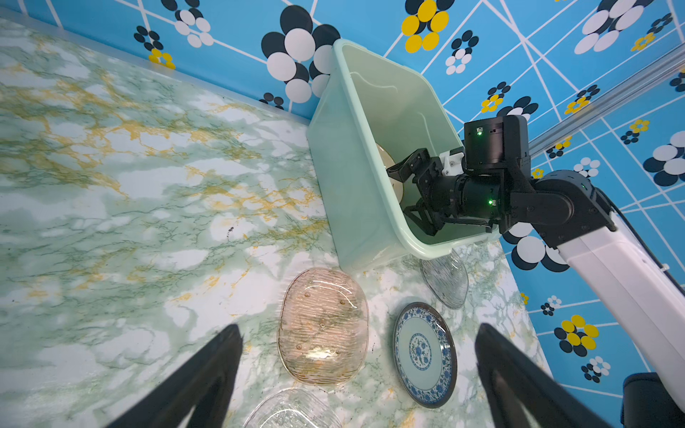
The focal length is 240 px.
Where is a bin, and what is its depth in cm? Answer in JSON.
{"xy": [379, 104], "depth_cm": 54.7}
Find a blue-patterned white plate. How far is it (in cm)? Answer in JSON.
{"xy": [424, 352], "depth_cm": 44.1}
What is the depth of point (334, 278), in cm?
40.9
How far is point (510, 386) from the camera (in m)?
0.07
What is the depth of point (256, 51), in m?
0.45
